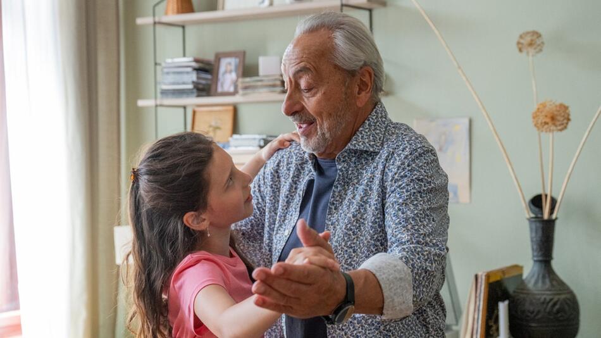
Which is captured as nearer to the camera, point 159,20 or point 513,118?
point 513,118

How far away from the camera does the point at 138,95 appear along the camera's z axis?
15.0 feet

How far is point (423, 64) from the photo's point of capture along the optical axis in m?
3.69

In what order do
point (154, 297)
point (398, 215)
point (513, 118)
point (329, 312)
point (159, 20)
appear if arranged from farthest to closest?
point (159, 20)
point (513, 118)
point (154, 297)
point (398, 215)
point (329, 312)

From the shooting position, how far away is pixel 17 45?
12.1ft

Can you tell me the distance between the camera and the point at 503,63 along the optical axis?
3.49 m

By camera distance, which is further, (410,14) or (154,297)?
(410,14)

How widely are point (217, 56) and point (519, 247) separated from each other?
1.87m

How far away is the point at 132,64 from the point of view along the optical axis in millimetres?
4562

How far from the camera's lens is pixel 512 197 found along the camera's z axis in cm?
348

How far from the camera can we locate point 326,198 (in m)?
1.82

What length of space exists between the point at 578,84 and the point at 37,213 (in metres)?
2.57

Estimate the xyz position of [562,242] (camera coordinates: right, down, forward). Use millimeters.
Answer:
(1129, 318, 3381)

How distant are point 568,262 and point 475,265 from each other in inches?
16.6

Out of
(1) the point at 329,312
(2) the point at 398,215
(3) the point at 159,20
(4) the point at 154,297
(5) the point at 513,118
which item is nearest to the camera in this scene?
(1) the point at 329,312

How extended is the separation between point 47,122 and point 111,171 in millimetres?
493

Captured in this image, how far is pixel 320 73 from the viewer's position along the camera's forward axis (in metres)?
1.76

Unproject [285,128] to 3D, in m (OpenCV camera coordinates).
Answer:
(-0.08, -0.21, 4.10)

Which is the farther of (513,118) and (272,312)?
(513,118)

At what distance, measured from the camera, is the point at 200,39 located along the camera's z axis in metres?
4.38

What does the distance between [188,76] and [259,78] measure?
0.46 metres

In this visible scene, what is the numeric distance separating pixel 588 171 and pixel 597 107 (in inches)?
10.8

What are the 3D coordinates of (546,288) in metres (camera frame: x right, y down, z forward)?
(0.95, 0.46, 3.03)
